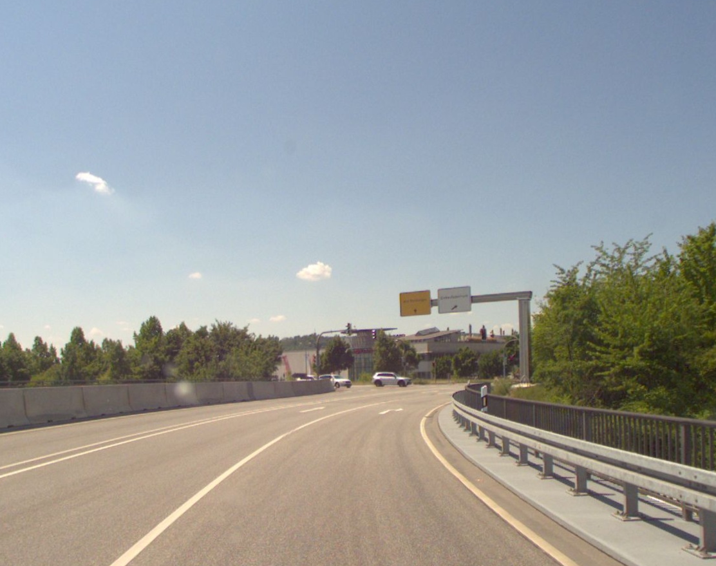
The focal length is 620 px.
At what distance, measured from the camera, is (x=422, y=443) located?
15090 mm

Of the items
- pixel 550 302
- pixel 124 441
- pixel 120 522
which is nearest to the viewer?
pixel 120 522

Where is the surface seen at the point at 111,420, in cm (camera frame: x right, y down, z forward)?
(-908, 489, 2148)

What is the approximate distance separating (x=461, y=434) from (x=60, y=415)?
13072 mm

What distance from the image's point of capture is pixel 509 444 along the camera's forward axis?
1179cm

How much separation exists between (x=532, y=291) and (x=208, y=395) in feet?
93.9

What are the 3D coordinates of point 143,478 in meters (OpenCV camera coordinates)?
(-3.40, 3.01, 9.17)

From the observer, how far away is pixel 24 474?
9.30 metres

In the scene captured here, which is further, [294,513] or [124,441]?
[124,441]

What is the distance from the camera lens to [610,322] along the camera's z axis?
37.3 m

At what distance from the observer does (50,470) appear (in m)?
9.82

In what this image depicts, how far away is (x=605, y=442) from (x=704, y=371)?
2720 centimetres

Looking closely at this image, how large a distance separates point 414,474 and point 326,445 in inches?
179

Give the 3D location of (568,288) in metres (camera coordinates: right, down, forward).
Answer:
(12.89, 0.55, 41.52)

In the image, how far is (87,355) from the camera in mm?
68894

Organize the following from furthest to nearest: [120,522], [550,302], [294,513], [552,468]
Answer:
[550,302] > [552,468] > [294,513] > [120,522]

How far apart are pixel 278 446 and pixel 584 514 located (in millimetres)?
8518

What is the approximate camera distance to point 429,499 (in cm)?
795

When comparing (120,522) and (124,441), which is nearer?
(120,522)

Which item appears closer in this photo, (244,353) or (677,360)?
(677,360)

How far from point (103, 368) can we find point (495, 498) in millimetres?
68414

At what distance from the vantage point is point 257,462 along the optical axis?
11334 millimetres

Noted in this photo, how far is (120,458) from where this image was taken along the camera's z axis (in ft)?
37.5
